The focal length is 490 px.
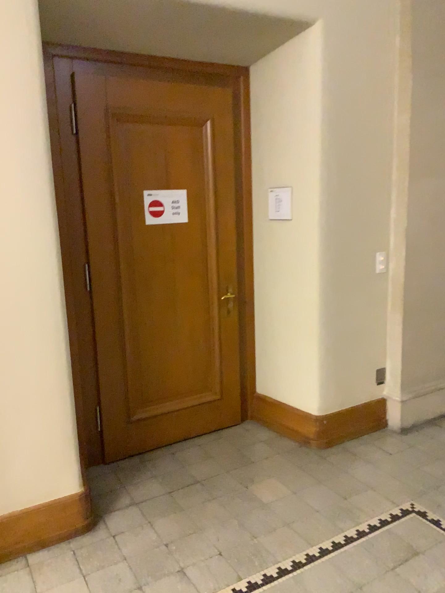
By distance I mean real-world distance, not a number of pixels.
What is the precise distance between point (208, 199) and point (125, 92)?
84 centimetres

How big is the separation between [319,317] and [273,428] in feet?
3.12

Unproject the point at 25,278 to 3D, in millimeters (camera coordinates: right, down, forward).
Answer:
(-898, -55, 2250)

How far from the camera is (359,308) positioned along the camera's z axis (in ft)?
11.1

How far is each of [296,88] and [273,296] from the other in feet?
4.51

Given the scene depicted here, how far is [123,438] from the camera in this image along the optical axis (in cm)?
323

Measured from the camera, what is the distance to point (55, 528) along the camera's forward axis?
2432 mm

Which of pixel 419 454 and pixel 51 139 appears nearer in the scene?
pixel 51 139

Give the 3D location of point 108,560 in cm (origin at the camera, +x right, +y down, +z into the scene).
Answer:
(-53, 127, 231)

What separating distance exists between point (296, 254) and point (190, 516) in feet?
5.56

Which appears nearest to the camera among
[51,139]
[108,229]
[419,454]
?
[51,139]

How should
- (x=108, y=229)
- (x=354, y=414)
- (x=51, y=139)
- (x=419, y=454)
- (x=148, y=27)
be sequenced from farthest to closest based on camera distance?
(x=354, y=414) → (x=419, y=454) → (x=108, y=229) → (x=148, y=27) → (x=51, y=139)

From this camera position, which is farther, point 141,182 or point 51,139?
point 141,182

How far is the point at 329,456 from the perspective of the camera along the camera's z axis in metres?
3.20

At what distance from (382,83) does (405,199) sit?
0.77m

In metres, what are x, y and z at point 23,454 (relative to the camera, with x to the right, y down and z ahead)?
(-0.95, 0.78, 2.35)

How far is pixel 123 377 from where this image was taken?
10.4ft

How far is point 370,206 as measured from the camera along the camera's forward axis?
3285 mm

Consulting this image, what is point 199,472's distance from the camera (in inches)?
120

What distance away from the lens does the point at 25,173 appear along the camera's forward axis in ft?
7.26

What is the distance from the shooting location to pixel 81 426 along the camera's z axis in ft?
10.1

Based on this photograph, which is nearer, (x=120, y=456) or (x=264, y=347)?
(x=120, y=456)

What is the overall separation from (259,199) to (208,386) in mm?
1381
